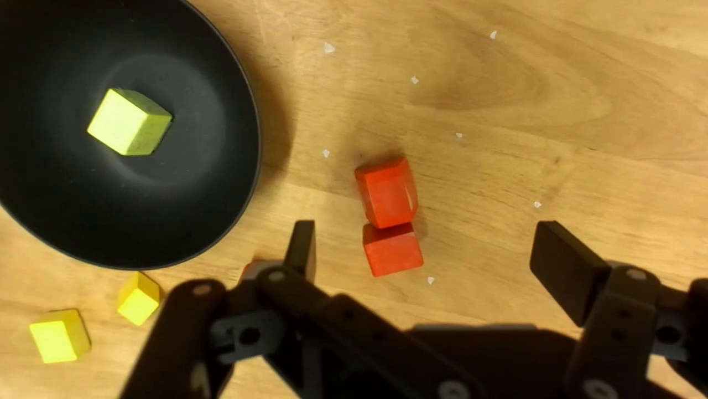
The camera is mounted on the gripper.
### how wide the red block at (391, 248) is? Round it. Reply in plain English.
I'd estimate 4 cm.

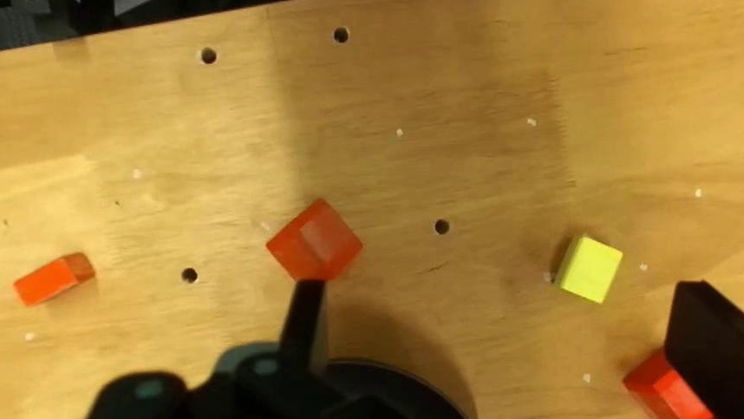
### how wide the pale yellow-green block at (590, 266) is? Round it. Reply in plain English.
I'd estimate 3 cm.

